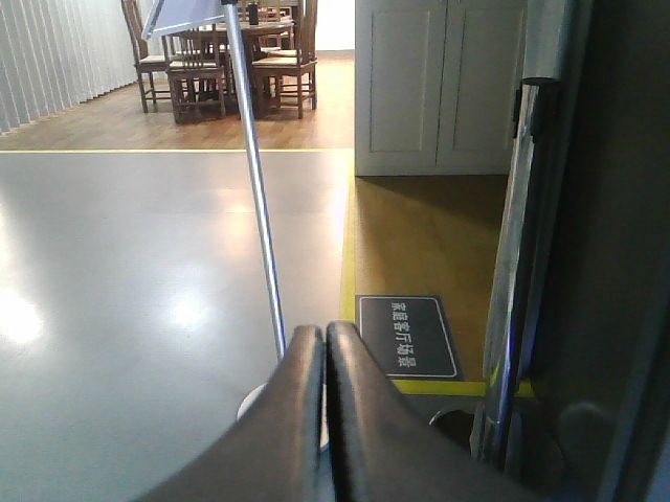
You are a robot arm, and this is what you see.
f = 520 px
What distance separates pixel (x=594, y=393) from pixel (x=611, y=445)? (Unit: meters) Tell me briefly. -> approx 0.10 meters
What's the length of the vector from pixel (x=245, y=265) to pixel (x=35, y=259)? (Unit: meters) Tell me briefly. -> Looks like 0.94 meters.
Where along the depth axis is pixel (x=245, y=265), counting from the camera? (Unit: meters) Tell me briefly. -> Around 2.14 meters.
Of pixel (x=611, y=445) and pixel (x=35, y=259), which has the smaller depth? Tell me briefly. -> Pixel (x=611, y=445).
